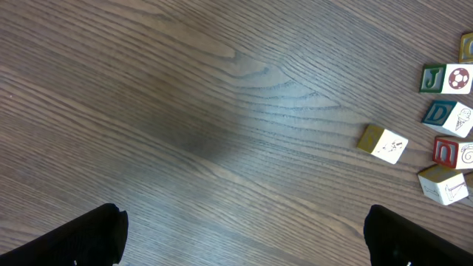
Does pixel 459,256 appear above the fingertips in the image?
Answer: No
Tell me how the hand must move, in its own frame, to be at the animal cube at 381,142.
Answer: Right by 6.0 inches; down by 1.8 inches; forward by 5.9 inches
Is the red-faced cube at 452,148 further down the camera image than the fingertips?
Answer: No
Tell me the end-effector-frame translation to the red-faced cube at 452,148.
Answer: Right by 9.5 inches; down by 2.3 inches; forward by 6.3 inches
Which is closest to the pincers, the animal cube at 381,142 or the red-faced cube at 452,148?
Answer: The animal cube
